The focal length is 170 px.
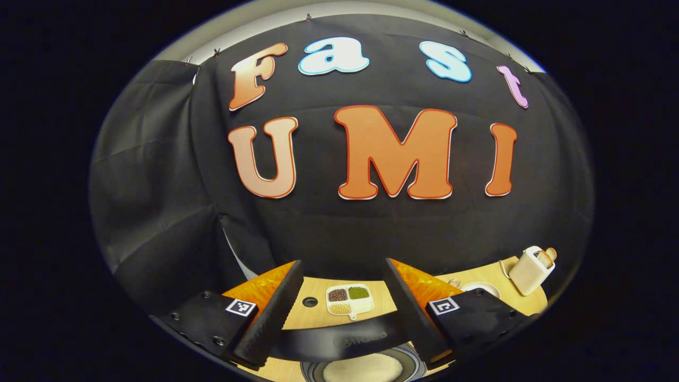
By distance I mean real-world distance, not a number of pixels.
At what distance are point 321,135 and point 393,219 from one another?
0.38 metres

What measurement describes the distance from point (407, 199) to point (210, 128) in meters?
0.88

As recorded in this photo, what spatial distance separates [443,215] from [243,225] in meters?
0.87

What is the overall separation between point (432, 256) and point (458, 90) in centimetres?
70.4

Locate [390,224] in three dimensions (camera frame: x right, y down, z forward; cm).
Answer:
(16.7, 12.3, 54.3)

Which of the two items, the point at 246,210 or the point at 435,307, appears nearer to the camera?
the point at 435,307

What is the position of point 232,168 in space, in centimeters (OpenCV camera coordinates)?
(-47.6, -11.7, 62.5)

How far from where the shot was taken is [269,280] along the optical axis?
0.10 meters

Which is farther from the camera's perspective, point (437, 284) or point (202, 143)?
point (202, 143)

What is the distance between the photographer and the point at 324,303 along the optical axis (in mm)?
487

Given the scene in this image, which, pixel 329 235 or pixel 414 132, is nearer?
pixel 414 132

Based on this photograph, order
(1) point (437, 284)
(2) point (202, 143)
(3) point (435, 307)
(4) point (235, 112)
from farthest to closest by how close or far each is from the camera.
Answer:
(2) point (202, 143)
(4) point (235, 112)
(1) point (437, 284)
(3) point (435, 307)

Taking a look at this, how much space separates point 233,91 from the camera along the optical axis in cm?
46.5

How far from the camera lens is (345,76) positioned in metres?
0.41

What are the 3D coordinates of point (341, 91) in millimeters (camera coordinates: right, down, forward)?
(3, -349, 431)

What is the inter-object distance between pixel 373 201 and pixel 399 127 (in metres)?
0.27

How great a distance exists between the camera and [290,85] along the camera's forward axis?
0.44m

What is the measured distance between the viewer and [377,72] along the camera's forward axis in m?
0.39

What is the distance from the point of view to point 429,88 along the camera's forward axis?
1.252 ft

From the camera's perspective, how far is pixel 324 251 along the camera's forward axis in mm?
628

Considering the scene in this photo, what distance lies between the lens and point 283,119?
0.48 metres

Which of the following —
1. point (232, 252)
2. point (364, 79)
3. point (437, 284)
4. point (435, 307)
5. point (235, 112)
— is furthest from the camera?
point (232, 252)

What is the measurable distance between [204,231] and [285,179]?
514 millimetres
